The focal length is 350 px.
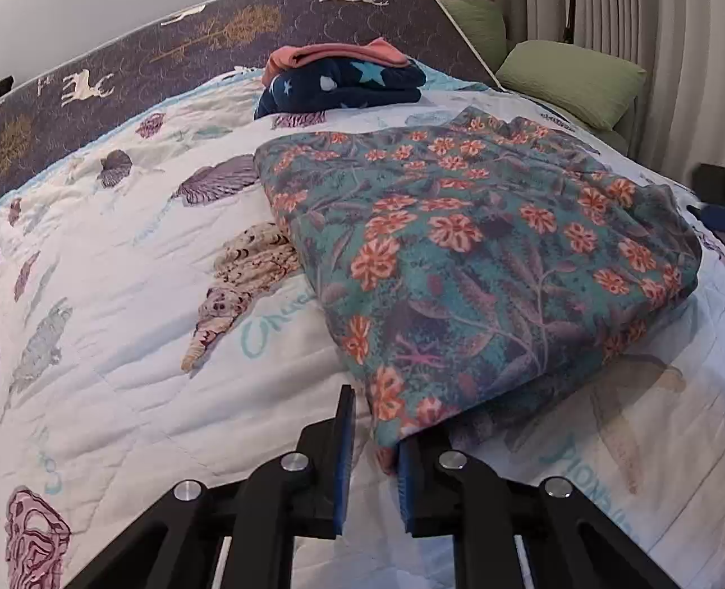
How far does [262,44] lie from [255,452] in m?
1.132

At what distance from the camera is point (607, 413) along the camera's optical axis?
114mm

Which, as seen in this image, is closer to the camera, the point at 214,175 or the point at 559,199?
the point at 559,199

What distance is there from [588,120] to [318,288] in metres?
1.040

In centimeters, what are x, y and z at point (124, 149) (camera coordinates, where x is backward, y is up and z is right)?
(-64.1, 35.7, -57.9)

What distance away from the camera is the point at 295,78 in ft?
1.381

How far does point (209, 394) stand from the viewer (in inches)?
5.64

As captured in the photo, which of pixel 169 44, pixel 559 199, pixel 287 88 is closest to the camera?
pixel 559 199

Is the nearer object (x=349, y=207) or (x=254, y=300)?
(x=349, y=207)

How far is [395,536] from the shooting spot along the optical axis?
0.091m

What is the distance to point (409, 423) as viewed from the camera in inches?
3.46

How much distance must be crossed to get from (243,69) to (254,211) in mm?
816

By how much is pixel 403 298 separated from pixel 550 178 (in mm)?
134

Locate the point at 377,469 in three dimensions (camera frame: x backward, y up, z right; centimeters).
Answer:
(-11.1, -6.1, 0.5)

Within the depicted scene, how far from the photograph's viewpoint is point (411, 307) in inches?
4.32

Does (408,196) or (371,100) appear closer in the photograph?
(408,196)

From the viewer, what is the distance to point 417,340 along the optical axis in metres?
0.103

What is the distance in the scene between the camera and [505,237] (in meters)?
0.127

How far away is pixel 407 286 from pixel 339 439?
5.4 cm

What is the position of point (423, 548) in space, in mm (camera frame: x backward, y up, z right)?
(-87, -81, 19)

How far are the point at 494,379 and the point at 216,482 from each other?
10.7 centimetres

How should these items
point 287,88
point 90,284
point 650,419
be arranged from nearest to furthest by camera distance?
1. point 650,419
2. point 90,284
3. point 287,88

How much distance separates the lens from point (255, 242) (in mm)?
223
